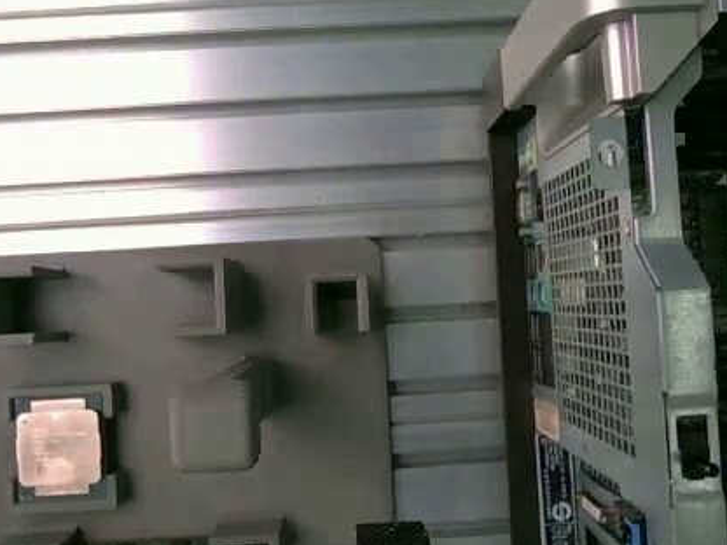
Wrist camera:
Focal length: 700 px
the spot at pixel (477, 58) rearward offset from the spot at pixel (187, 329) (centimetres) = 5.7
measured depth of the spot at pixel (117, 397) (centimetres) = 36.8
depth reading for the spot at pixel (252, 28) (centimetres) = 38.7
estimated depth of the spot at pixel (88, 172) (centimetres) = 38.0
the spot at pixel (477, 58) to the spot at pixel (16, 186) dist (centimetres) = 26.6
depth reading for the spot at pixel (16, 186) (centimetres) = 37.9
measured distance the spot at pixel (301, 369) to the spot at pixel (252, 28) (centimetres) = 19.1
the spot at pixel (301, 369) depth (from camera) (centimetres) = 37.4
